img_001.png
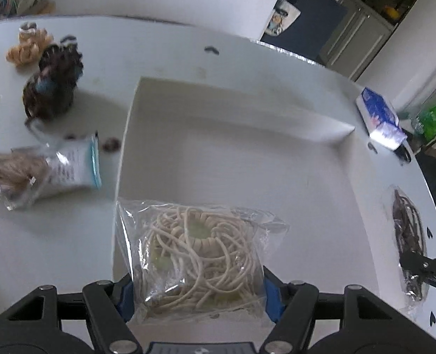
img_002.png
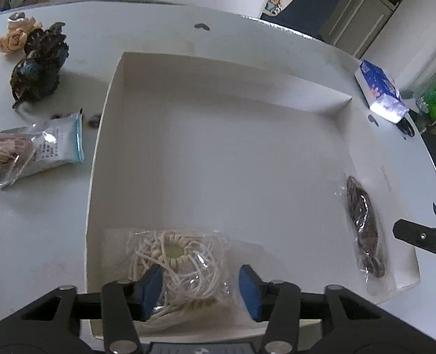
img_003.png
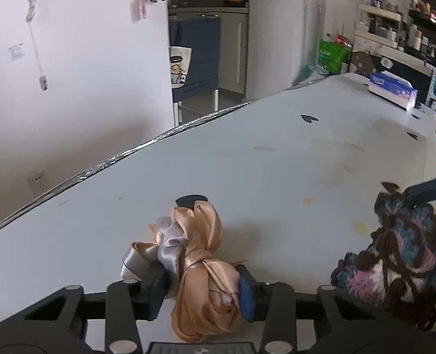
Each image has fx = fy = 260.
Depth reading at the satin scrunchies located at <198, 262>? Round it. 14 cm
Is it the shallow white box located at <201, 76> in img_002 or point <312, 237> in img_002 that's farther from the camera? The shallow white box located at <201, 76> in img_002
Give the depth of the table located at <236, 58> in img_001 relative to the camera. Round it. 45 cm
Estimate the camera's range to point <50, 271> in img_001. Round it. 18 cm
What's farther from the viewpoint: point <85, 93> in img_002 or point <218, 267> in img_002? Point <85, 93> in img_002
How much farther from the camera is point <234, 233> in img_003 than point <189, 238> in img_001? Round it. 7 cm
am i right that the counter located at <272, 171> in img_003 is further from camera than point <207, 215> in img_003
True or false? True
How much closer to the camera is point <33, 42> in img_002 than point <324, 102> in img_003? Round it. 24 cm
